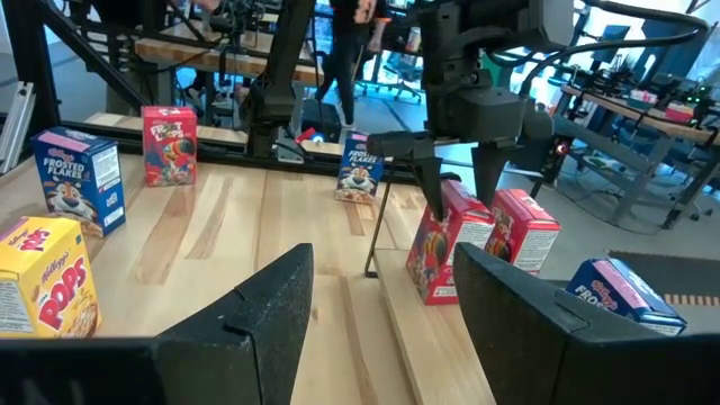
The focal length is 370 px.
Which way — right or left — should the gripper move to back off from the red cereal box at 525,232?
Left.

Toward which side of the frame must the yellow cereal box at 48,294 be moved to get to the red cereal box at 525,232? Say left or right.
Right.

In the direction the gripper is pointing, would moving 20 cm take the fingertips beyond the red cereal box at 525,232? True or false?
False.

